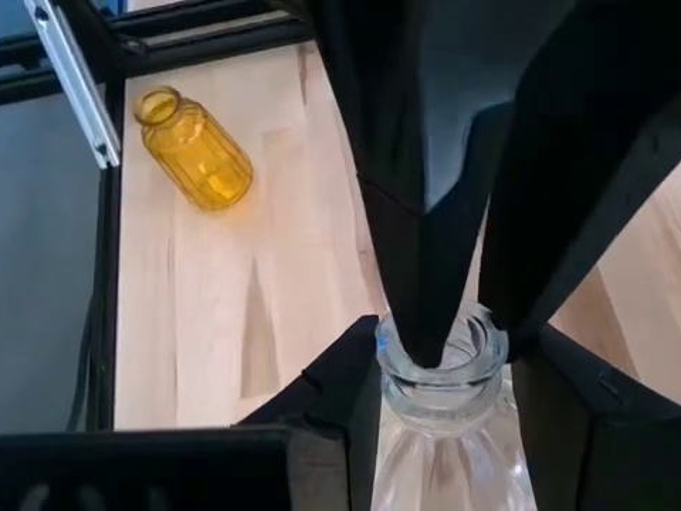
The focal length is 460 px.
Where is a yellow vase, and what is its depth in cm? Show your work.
Location: (199, 155)
Opposite edges: (144, 94), (237, 199)
Apparent size = √((237 − 144)² + (199 − 94)²) = 140 px
Physical size ≈ 10.8 cm
Depth = focal length × physical size ÷ apparent size = 460 × 10.8 ÷ 140 = 35.5 cm
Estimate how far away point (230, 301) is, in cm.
38.5
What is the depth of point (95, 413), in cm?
35.6
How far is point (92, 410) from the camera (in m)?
0.36
